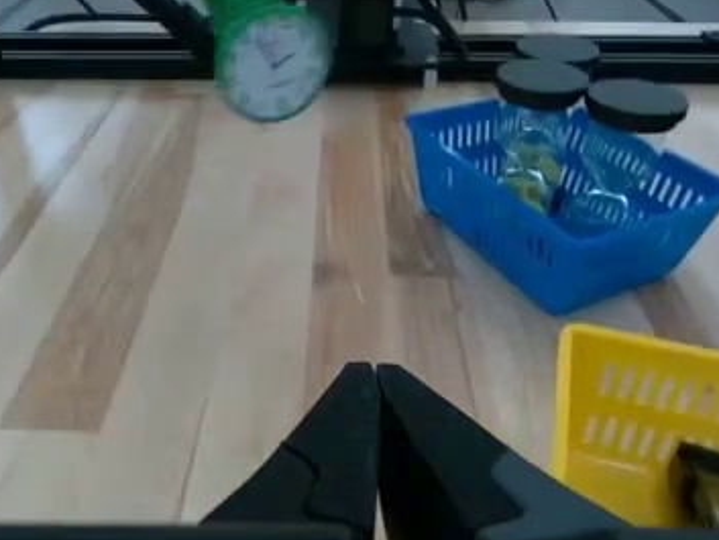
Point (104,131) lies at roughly 512 mm from the camera.
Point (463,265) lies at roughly 386 mm from the camera.
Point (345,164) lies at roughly 480 mm from the camera.
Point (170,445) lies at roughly 275 mm from the camera.
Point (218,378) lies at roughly 307 mm from the camera.
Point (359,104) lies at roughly 563 mm from the camera.
